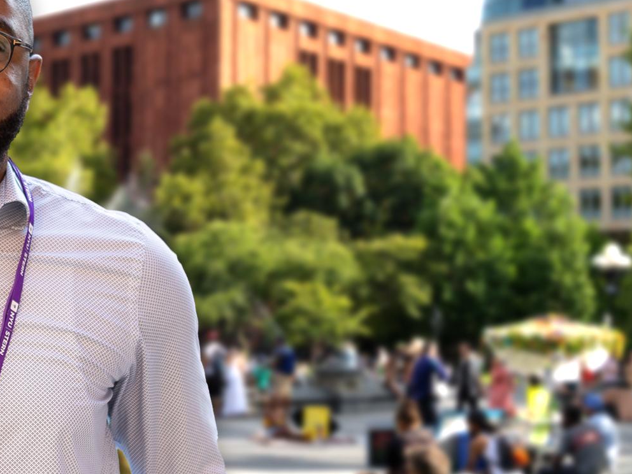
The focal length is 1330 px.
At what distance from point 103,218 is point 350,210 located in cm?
6161

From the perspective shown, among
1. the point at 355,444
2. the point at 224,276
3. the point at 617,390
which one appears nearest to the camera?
the point at 355,444

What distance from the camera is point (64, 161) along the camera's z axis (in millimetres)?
53789

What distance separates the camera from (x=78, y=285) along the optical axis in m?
2.04

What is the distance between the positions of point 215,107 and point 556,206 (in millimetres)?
17321

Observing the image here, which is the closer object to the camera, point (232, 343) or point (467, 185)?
point (232, 343)

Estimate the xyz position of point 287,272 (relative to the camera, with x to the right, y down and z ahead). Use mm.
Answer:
(-1105, 1352, 50312)

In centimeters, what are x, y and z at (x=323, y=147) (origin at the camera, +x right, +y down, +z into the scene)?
(35, -440, 6532)

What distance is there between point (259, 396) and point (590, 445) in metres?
20.3

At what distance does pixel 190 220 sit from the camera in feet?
188

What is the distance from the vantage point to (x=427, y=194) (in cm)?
6042

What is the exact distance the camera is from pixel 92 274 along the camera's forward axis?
6.77ft

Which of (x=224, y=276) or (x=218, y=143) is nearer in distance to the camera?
(x=224, y=276)

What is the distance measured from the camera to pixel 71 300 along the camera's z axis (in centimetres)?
201

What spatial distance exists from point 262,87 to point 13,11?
7683cm

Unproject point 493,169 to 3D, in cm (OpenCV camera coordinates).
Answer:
(871, -335, 6584)

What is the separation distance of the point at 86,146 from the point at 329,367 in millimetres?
33918

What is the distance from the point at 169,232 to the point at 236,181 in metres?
4.26

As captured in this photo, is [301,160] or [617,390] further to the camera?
[301,160]

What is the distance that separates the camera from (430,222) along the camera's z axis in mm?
59629

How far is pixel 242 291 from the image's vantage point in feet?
162

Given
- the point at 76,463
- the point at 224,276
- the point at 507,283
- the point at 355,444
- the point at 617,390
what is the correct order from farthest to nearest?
1. the point at 507,283
2. the point at 224,276
3. the point at 617,390
4. the point at 355,444
5. the point at 76,463

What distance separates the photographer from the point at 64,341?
6.44 feet
